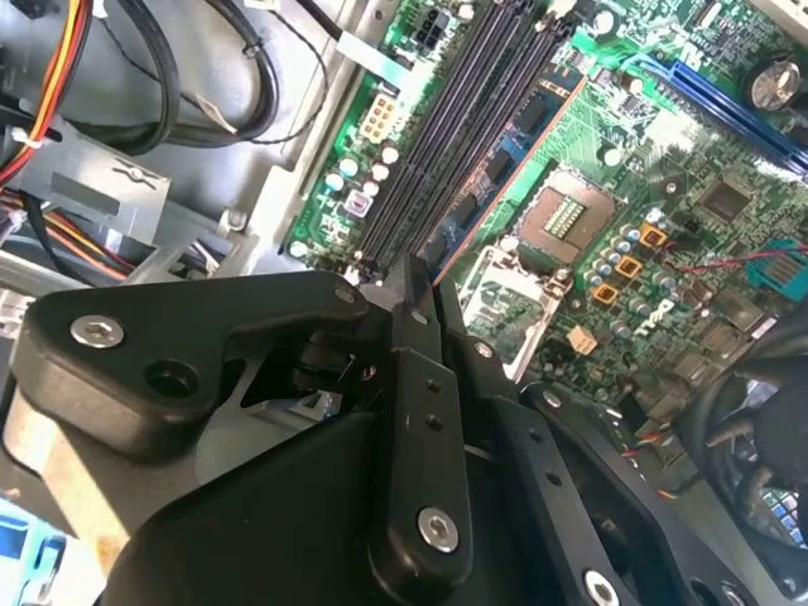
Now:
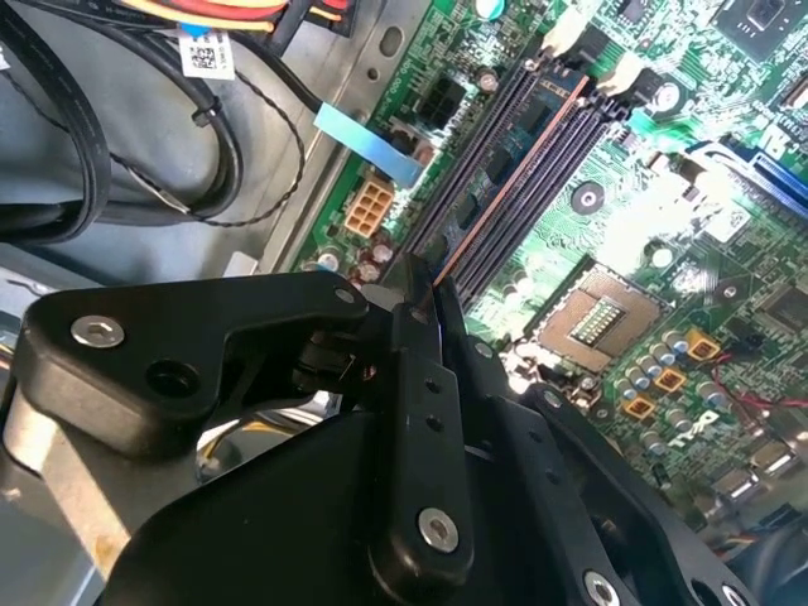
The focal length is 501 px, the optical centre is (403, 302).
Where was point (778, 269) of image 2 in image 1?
[708, 167]
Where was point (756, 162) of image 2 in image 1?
[676, 70]
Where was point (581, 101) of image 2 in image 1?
[538, 26]
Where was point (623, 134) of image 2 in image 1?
[573, 54]
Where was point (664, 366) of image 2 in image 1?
[622, 254]
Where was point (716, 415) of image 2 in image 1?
[672, 304]
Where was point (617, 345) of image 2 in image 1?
[583, 238]
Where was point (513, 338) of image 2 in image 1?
[497, 234]
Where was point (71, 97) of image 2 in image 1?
[155, 34]
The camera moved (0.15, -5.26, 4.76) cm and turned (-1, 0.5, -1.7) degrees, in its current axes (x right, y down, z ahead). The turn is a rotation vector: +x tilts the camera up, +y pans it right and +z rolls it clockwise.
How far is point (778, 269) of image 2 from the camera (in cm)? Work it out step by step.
Same point in image 1: (708, 167)
Lens distortion: small
Without the rotation = (708, 167) rotated by (1, -0.5, 1.7) degrees = (707, 167)
Shift in y = 167 - 269 = -102 px
Pixels from centre = 167 - 302 = -135 px
Depth = (focal length · move down - pixels from centre · move ahead) / shift = (501 · (-5.26) - (-135) · 4.76) / (-102) = (-2635.26 - (-642.6)) / (-102) = -1992.66 / (-102) = 19.5 cm
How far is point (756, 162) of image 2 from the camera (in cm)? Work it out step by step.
Same point in image 1: (676, 70)
Lens distortion: small
Without the rotation = (676, 70) rotated by (1, -0.5, 1.7) degrees = (679, 69)
Shift in y = 69 - 162 = -93 px
Pixels from centre = 69 - 302 = -233 px
Depth = (focal length · move down - pixels from centre · move ahead) / shift = (501 · (-5.26) - (-233) · 4.76) / (-93) = (-2635.26 - (-1109.08)) / (-93) = -1526.18 / (-93) = 16.4 cm
